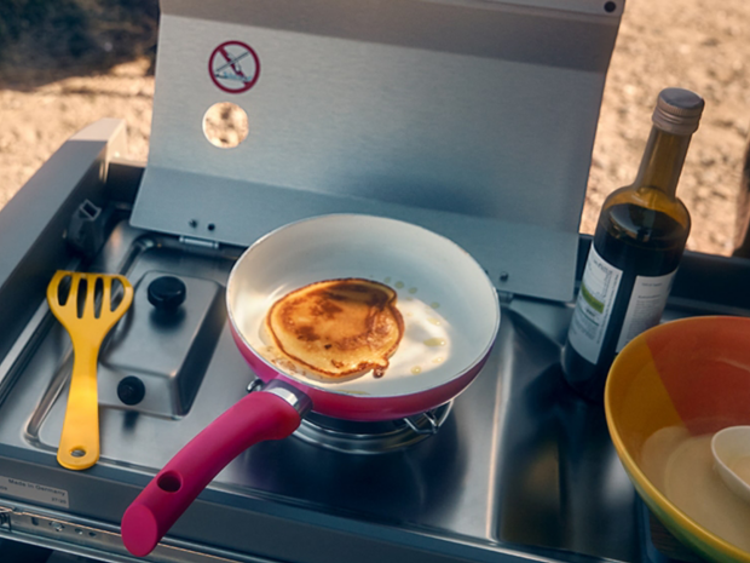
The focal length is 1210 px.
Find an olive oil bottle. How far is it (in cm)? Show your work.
Pixel: (634, 250)
Edge pixels: (583, 395), (690, 92)
Span in pixels = sqrt((690 - 583)^2 + (395 - 92)^2) = 321 px
True span ≈ 26.0 cm
Distance from the camera = focal length * true span / span in pixels = 1210 * 26.0 / 321 = 98.0 cm
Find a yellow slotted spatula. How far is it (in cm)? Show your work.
Pixel: (86, 355)
Edge pixels: (76, 469), (88, 275)
Span in pixels = sqrt((88 - 76)^2 + (469 - 275)^2) = 194 px
True span ≈ 16.8 cm
Distance from the camera = focal length * true span / span in pixels = 1210 * 16.8 / 194 = 104.8 cm
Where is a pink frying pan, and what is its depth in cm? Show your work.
Pixel: (401, 392)
Edge pixels: (121, 523), (462, 251)
Span in pixels = sqrt((462 - 121)^2 + (523 - 251)^2) = 436 px
True span ≈ 37.7 cm
Distance from the camera = focal length * true span / span in pixels = 1210 * 37.7 / 436 = 104.6 cm
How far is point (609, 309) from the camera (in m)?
1.004
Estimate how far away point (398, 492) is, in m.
0.981
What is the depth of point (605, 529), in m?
0.961
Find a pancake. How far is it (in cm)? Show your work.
Pixel: (338, 327)
Edge pixels: (266, 327), (403, 327)
Span in pixels = 403 - 266 = 137 px
True span ≈ 11.8 cm
Distance from the camera = focal length * true span / span in pixels = 1210 * 11.8 / 137 = 104.2 cm
